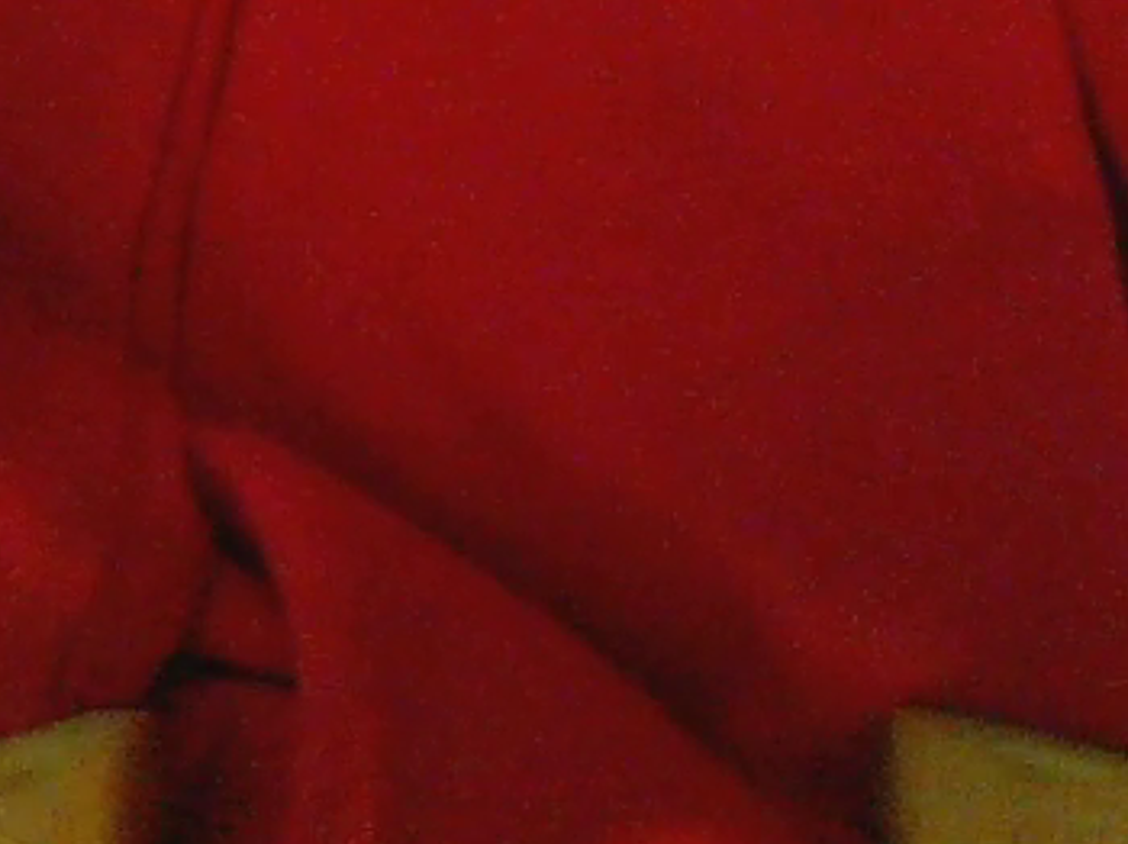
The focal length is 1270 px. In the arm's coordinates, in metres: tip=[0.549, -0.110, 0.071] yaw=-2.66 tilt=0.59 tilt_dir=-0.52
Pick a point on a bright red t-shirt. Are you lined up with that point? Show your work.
Bright red t-shirt: at (626, 101)
Where the gripper would land: (519, 774)
Gap right in the image: about 0.008 m
Gap up in the image: about 0.050 m
Image right, in the arm's axes = (cos(yaw), sin(yaw)) = (cos(-2.66), sin(-2.66)) = (-0.886, -0.463)
Image up, in the arm's axes = (-sin(yaw), cos(yaw)) = (0.463, -0.886)
Move = gap right * image right + gap up * image up = 0.008 * (-0.886, -0.463) + 0.050 * (0.463, -0.886) = (0.016, -0.048) m
Target = tip + move = (0.549, -0.110) + (0.016, -0.048) = (0.565, -0.158) m
Length of the move = sqrt(0.016^2 + (-0.048)^2) = 0.051 m
Lined up (within 0.02 m)? 0.051 >= 0.02, so no
